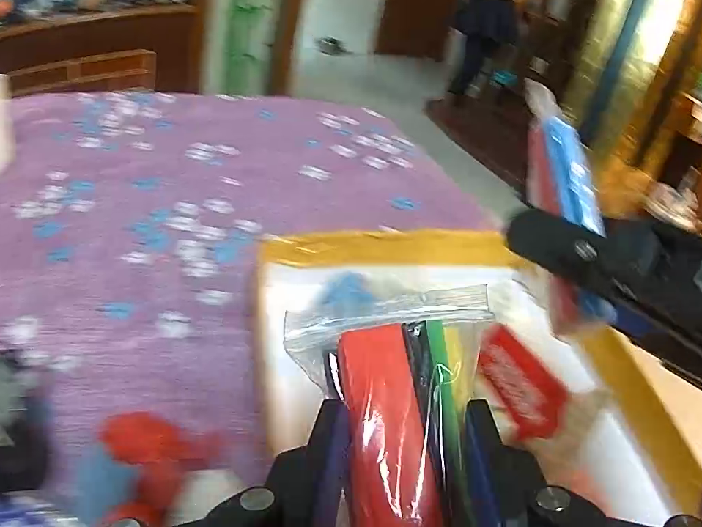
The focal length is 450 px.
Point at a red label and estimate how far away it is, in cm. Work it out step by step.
Pixel: (535, 398)
Edges: (497, 395), (545, 368)
Span in pixels = √((545 − 497)² + (395 − 368)²) = 55 px
Actual span ≈ 3.1 cm
Depth = focal length × actual span / span in pixels = 450 × 3.1 / 55 = 25.4 cm
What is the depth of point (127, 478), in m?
0.155
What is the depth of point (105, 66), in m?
0.826
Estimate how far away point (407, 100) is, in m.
3.331
